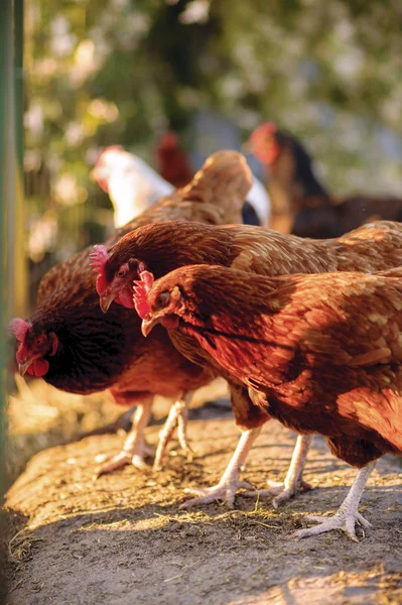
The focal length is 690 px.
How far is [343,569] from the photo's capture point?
1863 mm

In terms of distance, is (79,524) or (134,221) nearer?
(79,524)

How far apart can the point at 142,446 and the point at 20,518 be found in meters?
0.72

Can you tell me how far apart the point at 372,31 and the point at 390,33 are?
8.5 inches

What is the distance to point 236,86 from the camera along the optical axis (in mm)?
8164

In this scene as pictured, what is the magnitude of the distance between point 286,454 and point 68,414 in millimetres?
1897

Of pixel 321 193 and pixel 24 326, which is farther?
pixel 321 193

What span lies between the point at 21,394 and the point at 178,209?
216 cm

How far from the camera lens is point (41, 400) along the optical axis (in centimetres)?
485

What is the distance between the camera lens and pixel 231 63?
26.3 ft

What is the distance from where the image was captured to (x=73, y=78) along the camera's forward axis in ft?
19.9

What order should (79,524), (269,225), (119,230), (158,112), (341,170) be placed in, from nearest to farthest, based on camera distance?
1. (79,524)
2. (119,230)
3. (269,225)
4. (158,112)
5. (341,170)

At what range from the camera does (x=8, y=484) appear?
323cm

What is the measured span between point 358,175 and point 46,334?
321 inches

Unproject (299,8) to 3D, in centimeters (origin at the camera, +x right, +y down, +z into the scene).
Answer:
(111, -330, 772)

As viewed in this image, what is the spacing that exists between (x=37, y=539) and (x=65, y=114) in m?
4.40

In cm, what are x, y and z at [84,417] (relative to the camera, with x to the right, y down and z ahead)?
(-76, 75, 446)

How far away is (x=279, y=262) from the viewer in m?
2.47

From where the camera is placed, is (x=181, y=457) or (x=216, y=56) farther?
(x=216, y=56)

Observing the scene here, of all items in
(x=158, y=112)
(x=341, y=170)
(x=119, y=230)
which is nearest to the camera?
(x=119, y=230)

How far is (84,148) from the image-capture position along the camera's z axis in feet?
20.3

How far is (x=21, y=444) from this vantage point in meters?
3.96

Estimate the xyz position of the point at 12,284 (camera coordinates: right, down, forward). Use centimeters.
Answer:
(-96, -9, 349)
